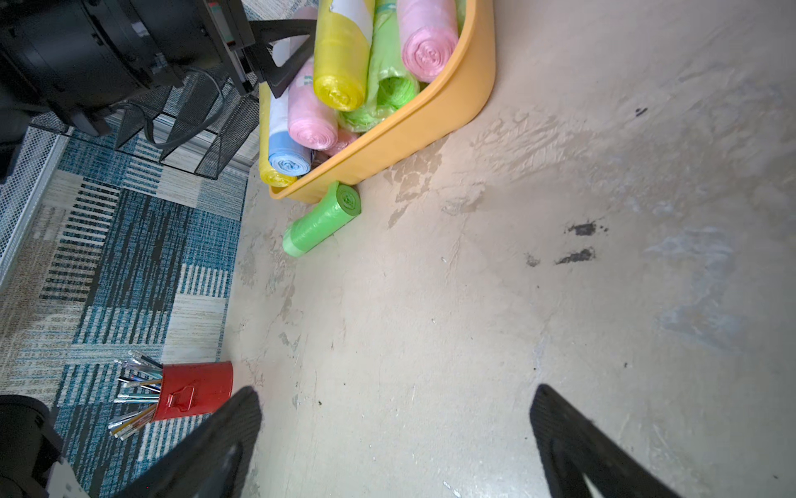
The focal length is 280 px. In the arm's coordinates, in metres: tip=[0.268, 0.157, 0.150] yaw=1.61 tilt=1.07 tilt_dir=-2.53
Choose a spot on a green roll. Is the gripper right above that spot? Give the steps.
Green roll: pixel (321, 220)
Going straight down, the gripper lands at: (540, 385)
Error right in the image ~ -0.232 m
Error up in the image ~ 0.178 m
Image right, in the arm's axes = (cos(yaw), sin(yaw)) = (cos(1.61), sin(1.61)) = (-0.039, 0.999)
Image up, in the arm's axes = (-sin(yaw), cos(yaw)) = (-0.999, -0.039)
Move = error right * image right + error up * image up = -0.232 * (-0.039, 0.999) + 0.178 * (-0.999, -0.039) = (-0.169, -0.239) m
New position = tip + move = (0.268, 0.157) + (-0.169, -0.239) = (0.099, -0.082) m
Length of the move = sqrt((-0.169)**2 + (-0.239)**2) = 0.293 m
Lined up (within 0.02 m)? 0.293 >= 0.02, so no
